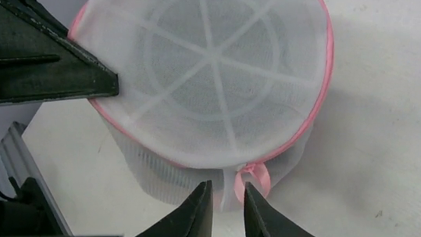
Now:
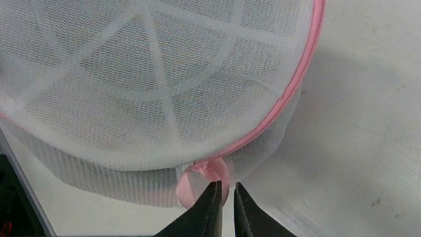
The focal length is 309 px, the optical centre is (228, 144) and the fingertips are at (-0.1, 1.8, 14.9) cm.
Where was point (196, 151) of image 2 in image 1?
[248, 154]
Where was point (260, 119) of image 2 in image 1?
[293, 133]
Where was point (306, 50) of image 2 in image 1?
[322, 89]
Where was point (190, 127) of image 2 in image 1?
[244, 138]
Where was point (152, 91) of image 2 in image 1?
[217, 114]
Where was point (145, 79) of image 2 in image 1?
[212, 106]
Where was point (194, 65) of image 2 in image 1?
[246, 97]
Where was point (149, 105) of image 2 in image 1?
[214, 123]
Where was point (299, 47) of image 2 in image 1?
[318, 86]
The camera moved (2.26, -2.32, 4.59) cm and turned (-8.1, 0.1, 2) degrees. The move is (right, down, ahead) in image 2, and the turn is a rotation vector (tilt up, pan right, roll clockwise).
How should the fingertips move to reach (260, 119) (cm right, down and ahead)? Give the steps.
In image 1: (293, 133)
Lens distortion: small
Corrected for the turn = (293, 133) rotated by (8.1, -0.1, -2) degrees = (292, 86)
Parallax in y = 86 - 119 = -33 px
Pixels from centre = 86 - 144 = -58 px
Depth = (focal length × move down - pixels from centre × move ahead) / parallax = (309 × (-2.32) - (-58) × 4.59) / (-33) = (-716.88 - (-266.22)) / (-33) = -450.66 / (-33) = 13.7 cm
Right of the camera = (x - centre x) × depth / focal length = (260 - 228) × 13.7 / 309 = 1.4 cm
Down from the camera = (y - centre y) × depth / focal length = (119 - 144) × 13.7 / 309 = -1.1 cm
From the fingertips = (right, down, depth) - fingertips = (1.4, -1.1, 13.7) - (-0.1, 1.8, 14.9) = (1.5, -2.9, -1.2) cm
Between the fingers? no
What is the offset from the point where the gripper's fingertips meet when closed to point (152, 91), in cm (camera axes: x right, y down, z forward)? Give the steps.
In image 1: (217, 114)
Lens distortion: small
Corrected for the turn = (217, 114) rotated by (8.1, -0.1, -2) degrees = (214, 69)
Parallax in x = 214 - 152 = 62 px
Pixels from centre = 214 - 228 = -14 px
Depth = (focal length × move right - pixels from centre × move ahead) / parallax = (309 × 2.26 - (-14) × 4.59) / 62 = (698.34 - (-64.26)) / 62 = 762.6 / 62 = 12.3 cm
Right of the camera = (x - centre x) × depth / focal length = (152 - 228) × 12.3 / 309 = -3.0 cm
Down from the camera = (y - centre y) × depth / focal length = (91 - 144) × 12.3 / 309 = -2.1 cm
From the fingertips = (right, down, depth) - fingertips = (-3.0, -2.1, 12.3) - (-0.1, 1.8, 14.9) = (-2.9, -3.9, -2.6) cm
Between the fingers? no
